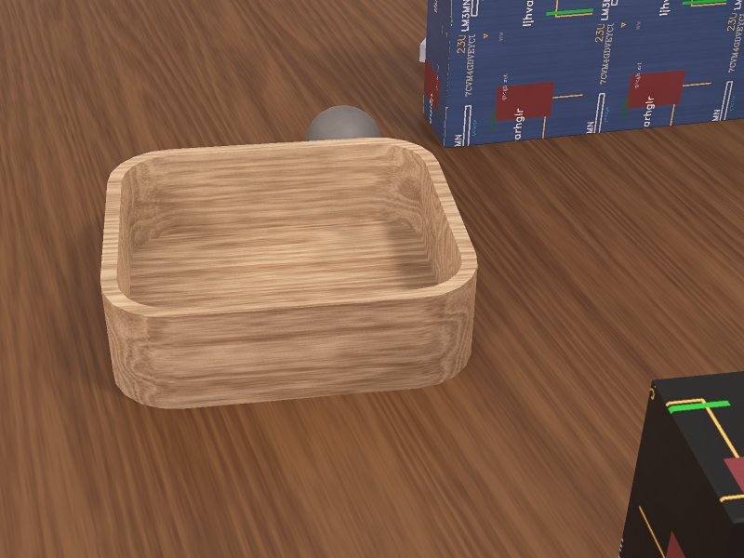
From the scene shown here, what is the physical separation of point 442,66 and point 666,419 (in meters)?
0.501

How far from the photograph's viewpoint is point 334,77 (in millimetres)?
921

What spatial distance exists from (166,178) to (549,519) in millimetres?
313

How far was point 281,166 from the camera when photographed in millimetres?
708

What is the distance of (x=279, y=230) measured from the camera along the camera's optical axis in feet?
2.387

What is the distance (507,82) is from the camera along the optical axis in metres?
0.807

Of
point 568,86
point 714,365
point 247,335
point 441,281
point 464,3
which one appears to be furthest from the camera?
point 568,86

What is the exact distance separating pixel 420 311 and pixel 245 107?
35.0cm

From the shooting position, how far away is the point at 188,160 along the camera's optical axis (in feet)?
2.283

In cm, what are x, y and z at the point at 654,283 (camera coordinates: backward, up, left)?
(-69.0, -0.2, -16.6)

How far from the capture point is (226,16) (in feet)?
3.358

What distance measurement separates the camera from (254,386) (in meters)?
0.590

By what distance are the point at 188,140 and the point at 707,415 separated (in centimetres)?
55.9

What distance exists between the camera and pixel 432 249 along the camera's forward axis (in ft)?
2.248

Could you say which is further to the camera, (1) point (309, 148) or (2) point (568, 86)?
(2) point (568, 86)

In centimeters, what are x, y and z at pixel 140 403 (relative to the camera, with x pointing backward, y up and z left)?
(-59.4, -6.3, 11.7)

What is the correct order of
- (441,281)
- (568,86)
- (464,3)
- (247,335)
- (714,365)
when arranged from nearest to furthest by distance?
(247,335)
(714,365)
(441,281)
(464,3)
(568,86)

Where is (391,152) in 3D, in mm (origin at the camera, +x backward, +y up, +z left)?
(-710, 76, -12)

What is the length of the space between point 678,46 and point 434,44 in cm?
17.1

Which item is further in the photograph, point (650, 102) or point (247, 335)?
point (650, 102)

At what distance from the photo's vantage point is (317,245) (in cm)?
71.4

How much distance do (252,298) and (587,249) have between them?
20.9cm
